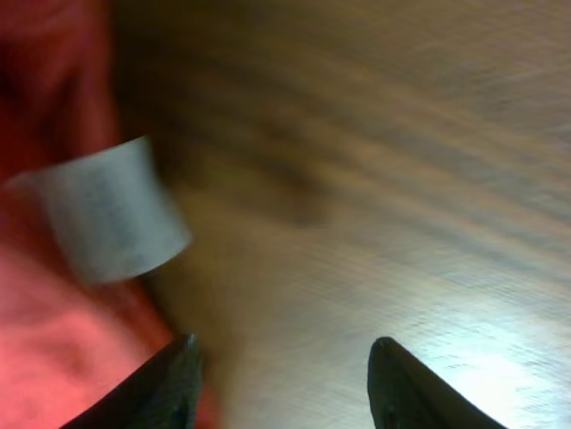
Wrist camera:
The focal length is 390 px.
Between the point at (284, 303) and the pale sewn label @ (110, 227), the distance is 6.4 centimeters.
Measured from the camera, the point at (284, 303) is 13.7 centimeters away.
The pale sewn label @ (110, 227) appears at a camera distance of 12.6 centimeters.
In this image, the depth of the point at (340, 262) is roughly 13.2 centimeters.
The point at (374, 227) has a depth from the camera of 12.8 centimeters.
The camera depth at the point at (296, 358) is 14.2 centimeters.
